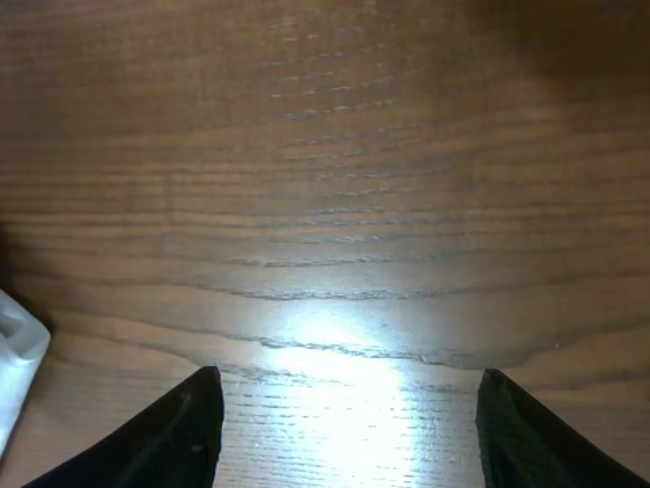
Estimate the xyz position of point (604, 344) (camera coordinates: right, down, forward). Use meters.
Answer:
(0.122, 0.044, 0.184)

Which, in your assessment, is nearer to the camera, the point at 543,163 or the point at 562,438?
the point at 562,438

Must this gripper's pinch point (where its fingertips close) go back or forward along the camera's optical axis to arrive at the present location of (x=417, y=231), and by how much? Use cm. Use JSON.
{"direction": "forward", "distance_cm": 9.9}

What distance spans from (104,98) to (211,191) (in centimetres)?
6.9

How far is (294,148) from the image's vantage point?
199 millimetres

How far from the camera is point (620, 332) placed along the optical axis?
0.596 ft

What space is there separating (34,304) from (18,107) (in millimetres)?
107

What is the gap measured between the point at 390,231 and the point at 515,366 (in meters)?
0.085

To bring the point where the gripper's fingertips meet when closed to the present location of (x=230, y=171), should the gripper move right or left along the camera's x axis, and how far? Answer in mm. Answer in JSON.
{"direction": "left", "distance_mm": 49}

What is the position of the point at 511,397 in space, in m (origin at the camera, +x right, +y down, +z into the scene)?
(0.034, 0.028, 0.077)

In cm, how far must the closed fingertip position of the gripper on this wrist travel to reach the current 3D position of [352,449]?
15.2

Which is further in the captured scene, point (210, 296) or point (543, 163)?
point (210, 296)

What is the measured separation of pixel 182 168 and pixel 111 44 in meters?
0.065

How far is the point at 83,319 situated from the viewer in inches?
9.90

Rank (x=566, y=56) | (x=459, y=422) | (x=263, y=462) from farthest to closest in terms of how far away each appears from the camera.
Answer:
1. (x=263, y=462)
2. (x=459, y=422)
3. (x=566, y=56)

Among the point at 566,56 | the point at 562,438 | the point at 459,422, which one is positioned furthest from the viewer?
the point at 459,422

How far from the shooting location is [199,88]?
20.4 centimetres

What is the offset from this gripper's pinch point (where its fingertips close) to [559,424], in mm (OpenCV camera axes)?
(32, -5, -27)

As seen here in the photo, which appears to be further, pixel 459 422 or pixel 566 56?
pixel 459 422

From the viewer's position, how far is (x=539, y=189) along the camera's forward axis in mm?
177

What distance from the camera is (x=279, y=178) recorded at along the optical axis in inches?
8.03

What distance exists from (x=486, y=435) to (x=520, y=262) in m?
0.114

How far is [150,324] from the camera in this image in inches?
9.49

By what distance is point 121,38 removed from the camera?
20.7 cm

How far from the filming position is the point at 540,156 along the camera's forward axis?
0.570 ft

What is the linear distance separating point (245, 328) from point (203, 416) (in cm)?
14.3

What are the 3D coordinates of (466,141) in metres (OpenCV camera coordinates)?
(0.059, -0.043, 0.180)
